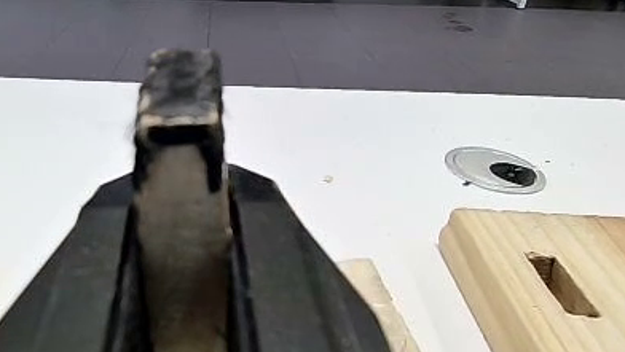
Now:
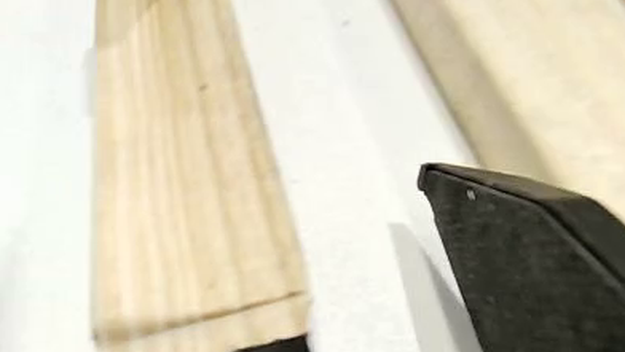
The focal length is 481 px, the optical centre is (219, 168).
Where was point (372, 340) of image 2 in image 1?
out of view
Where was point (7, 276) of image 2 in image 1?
out of view
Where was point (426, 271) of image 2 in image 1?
out of view
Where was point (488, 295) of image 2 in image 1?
out of view
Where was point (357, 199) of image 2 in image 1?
out of view
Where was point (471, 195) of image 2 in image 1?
out of view
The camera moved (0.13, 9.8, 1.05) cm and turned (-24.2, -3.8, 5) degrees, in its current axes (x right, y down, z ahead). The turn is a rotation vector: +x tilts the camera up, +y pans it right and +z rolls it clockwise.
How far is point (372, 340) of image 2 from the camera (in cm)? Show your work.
In image 1: out of view, so can't triangulate
Estimated depth ~ 9.9 cm
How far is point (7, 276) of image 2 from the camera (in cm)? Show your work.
In image 1: out of view, so can't triangulate
Estimated depth ~ 11.2 cm
